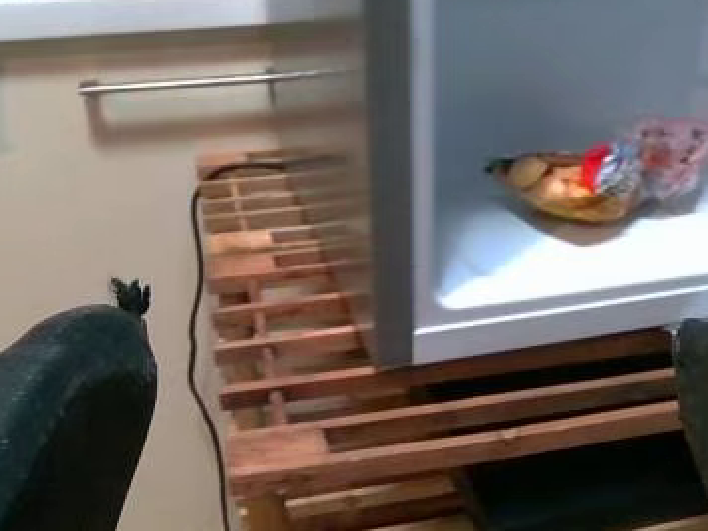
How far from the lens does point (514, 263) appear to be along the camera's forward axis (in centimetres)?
49.9

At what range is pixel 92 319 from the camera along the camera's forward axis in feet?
0.28

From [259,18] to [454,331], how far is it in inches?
17.49

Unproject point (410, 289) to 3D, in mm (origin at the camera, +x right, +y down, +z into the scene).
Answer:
(31, 13, 443)

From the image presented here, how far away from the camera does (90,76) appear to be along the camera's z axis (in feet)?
2.53

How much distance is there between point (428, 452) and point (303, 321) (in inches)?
6.76

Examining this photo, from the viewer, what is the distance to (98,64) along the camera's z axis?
76.9 centimetres

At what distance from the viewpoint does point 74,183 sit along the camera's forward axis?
81.2 cm

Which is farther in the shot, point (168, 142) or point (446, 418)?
point (168, 142)

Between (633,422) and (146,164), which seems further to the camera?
(146,164)

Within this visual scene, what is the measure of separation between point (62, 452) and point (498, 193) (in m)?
0.53

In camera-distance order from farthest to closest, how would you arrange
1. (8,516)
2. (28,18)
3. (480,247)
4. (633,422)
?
(28,18) > (480,247) > (633,422) > (8,516)

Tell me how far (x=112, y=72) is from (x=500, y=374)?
501 millimetres

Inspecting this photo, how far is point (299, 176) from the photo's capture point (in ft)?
2.27

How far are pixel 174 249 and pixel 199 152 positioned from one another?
0.11 m

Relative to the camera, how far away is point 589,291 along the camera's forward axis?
1.544 ft

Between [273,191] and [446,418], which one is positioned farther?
[273,191]

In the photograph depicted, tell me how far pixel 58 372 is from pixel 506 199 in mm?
518

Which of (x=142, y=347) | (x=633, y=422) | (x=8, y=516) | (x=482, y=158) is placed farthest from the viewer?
(x=482, y=158)

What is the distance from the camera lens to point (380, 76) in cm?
38.7

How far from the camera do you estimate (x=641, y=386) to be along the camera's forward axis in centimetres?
45.5

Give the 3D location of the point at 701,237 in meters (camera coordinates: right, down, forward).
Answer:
(0.226, -0.018, 0.521)

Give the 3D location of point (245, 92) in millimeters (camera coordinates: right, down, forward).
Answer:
(-109, -175, 810)
